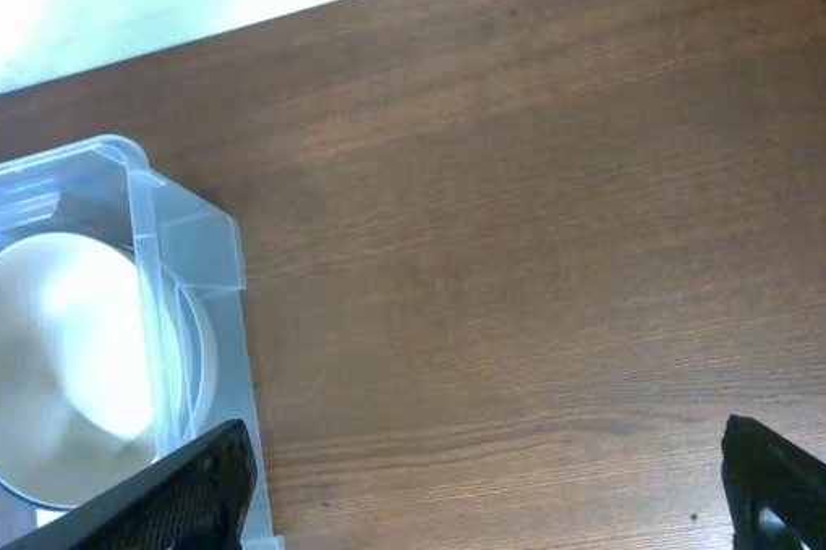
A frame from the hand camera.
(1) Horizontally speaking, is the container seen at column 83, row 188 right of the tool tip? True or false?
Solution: False.
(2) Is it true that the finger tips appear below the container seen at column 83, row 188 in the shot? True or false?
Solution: True.
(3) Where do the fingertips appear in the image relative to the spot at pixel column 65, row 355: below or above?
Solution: Below.
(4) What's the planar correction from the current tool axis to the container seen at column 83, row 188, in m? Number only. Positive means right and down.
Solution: -0.290, 0.041
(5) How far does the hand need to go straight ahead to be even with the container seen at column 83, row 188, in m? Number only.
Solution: 0.294
